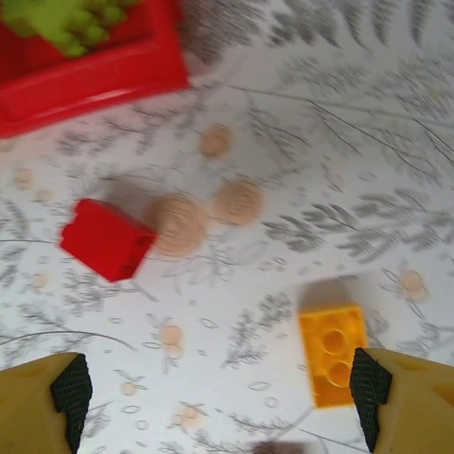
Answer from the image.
1. Reading the scene left to right like a line of text, which comes first, the red brick @ 108,238 or the orange brick @ 333,352?
The red brick.
2. Compared with the right side of the image, does the left side show more or less of the red brick @ 108,238?
More.
3. Imagine arms parked at each side of the frame. Which arm, right or left, would need to stretch more to reach the red bin @ 80,80?
Right.
4. Suppose the image is mirrored so that its top and bottom trade places. Is the orange brick @ 333,352 then on the left or right side?
Right.
5. If the screen darkens row by row starting at the top, which of the red brick @ 108,238 or the orange brick @ 333,352 goes dark first?
The red brick.
